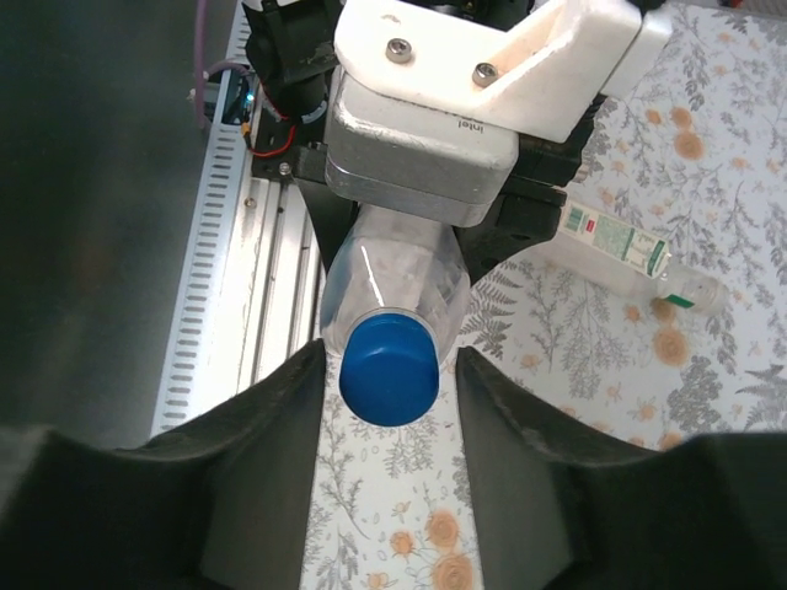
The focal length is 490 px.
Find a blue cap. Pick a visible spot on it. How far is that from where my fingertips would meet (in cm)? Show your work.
Where the fingertips would meet: at (390, 355), depth ≈ 14.9 cm
Blue cap: at (389, 377), depth ≈ 14.1 cm
Ahead = object depth − fingertip depth = 14.1 − 14.9 = -0.8 cm
Right of the fingertips ≈ 0.0 cm
Down from the fingertips ≈ 0.6 cm
Total distance = √(ahead² + right² + down²) = √((-0.8)² + 0.0² + 0.6²) = 1.0 cm
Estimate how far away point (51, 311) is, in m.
0.447
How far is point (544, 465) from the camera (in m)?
0.062
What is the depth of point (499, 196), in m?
0.166
